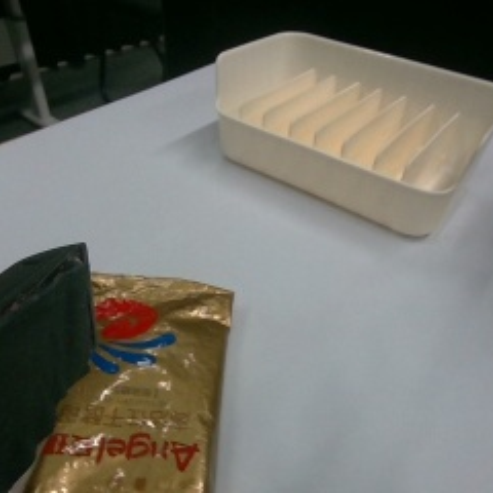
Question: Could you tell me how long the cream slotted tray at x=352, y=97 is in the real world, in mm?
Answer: about 231 millimetres

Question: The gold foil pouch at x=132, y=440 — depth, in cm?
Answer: about 19.6 centimetres

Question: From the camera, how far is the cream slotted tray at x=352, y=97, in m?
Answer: about 0.434 metres

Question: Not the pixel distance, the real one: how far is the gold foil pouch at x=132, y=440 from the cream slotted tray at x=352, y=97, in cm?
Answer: about 36.0 centimetres

